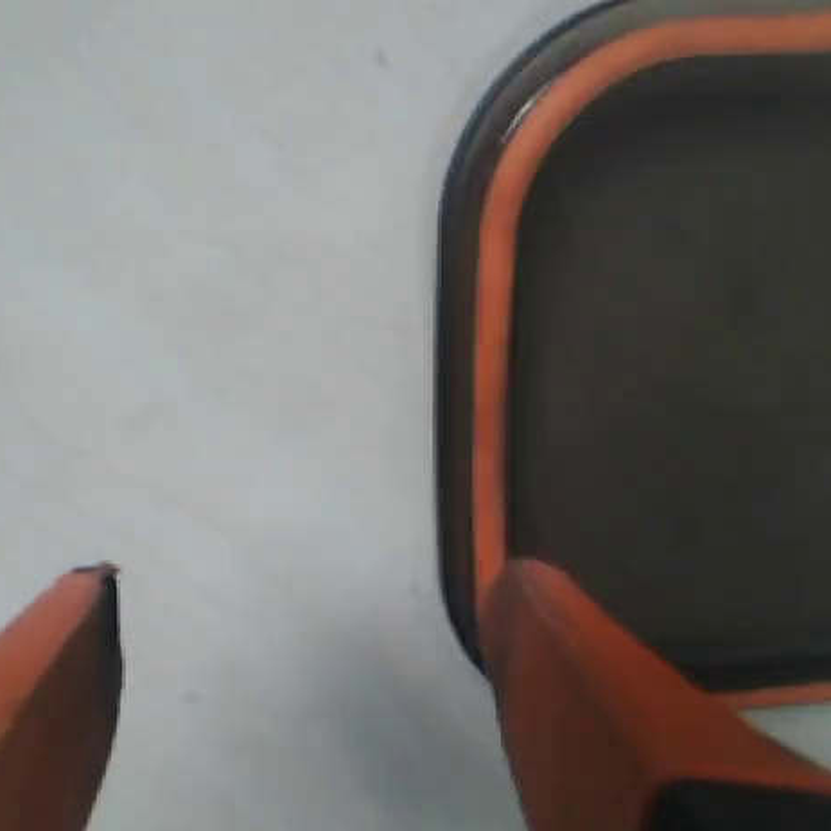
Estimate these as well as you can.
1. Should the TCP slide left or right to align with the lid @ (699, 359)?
right
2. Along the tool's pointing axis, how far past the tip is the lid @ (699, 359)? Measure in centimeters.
6.7
